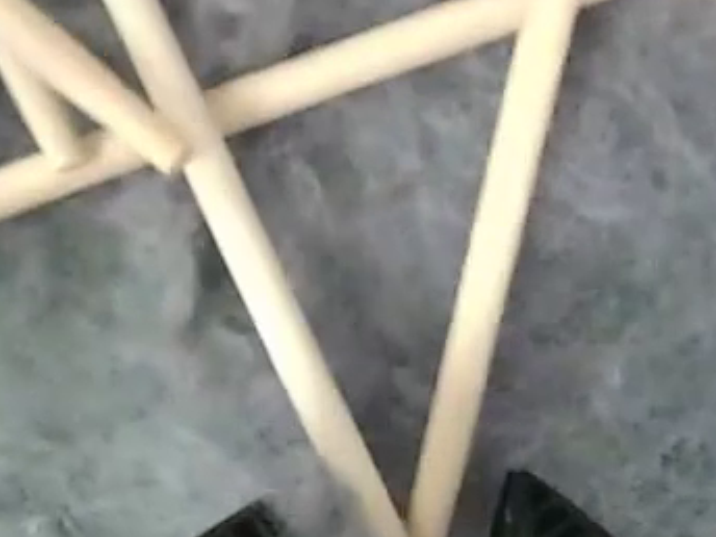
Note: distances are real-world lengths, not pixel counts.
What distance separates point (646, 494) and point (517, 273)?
0.04 meters

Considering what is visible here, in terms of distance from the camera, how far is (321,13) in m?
0.12

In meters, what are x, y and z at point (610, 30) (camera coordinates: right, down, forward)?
(0.031, -0.029, 0.117)

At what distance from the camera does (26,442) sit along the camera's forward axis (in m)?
0.13

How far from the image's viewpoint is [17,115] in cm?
12.4

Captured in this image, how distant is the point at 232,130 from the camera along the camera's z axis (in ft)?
0.40

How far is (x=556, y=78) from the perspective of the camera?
11.6 centimetres

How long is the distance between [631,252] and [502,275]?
0.02 m

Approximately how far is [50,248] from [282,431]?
3.8 centimetres

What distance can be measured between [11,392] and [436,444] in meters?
0.06

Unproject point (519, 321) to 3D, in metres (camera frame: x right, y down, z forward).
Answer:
(0.021, 0.007, 0.121)

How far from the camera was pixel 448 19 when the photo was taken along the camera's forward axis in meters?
0.12

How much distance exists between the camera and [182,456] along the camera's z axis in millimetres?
126

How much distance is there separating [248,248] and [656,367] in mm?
55

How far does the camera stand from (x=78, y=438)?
0.417 ft

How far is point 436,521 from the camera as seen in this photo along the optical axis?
122 mm

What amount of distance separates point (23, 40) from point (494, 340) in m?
0.07

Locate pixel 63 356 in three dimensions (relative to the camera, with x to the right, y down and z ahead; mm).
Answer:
(-39, 12, 126)
